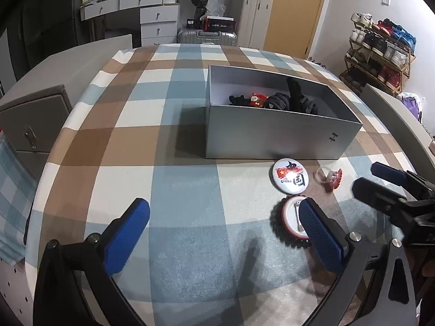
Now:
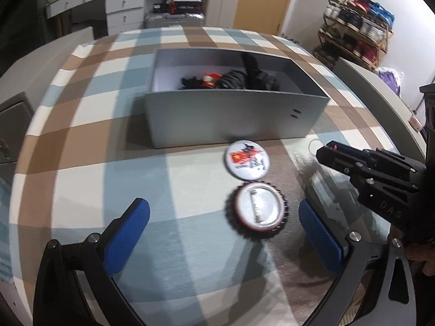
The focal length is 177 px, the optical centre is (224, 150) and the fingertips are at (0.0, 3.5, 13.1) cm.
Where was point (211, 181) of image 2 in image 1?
[258, 193]
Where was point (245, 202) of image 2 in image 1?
[290, 213]
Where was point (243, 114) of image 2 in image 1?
[290, 133]
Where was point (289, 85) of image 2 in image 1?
[326, 110]
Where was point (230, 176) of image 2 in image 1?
[275, 190]
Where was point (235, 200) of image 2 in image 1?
[282, 210]
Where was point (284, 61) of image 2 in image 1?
[321, 87]
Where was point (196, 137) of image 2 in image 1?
[246, 152]
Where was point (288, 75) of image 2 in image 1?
[325, 101]
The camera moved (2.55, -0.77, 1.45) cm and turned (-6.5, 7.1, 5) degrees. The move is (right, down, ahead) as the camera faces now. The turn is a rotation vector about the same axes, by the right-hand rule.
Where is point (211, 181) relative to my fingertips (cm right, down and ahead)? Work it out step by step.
Same point in image 1: (258, 193)
Lens distortion: small
With the camera's turn undone = (258, 193) rotated by (6.5, -7.1, -5) degrees = (238, 170)
Disparity in x = 238 - 211 = 27 px
Pixels from centre = 238 - 224 = 14 px
Depth = (focal length * move right - pixels from centre * move ahead) / disparity = (177 * 2.55 - 14 * 1.45) / 27 = (451.35 - 20.3) / 27 = 431.05 / 27 = 16.0 cm
Right of the camera = (x - centre x) * depth / focal length = (211 - 224) * 16.0 / 177 = -1.2 cm
Down from the camera = (y - centre y) * depth / focal length = (181 - 150) * 16.0 / 177 = 2.8 cm
From the fingertips = (right, down, depth) - fingertips = (-1.2, 2.8, 16.0) - (0.0, 3.5, 13.1) = (-1.2, -0.7, 2.9) cm
Is that point where the fingertips would close? no
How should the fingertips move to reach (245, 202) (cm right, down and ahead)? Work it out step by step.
Same point in image 1: (290, 213)
Lens distortion: too large to triangulate
Estimated depth: about 13.2 cm
Right of the camera = (x - centre x) * depth / focal length = (245 - 224) * 13.2 / 177 = 1.6 cm
Down from the camera = (y - centre y) * depth / focal length = (202 - 150) * 13.2 / 177 = 3.9 cm
From the fingertips = (right, down, depth) - fingertips = (1.6, 3.9, 13.2) - (0.0, 3.5, 13.1) = (1.6, 0.4, 0.1) cm
Is that point where the fingertips would close? yes
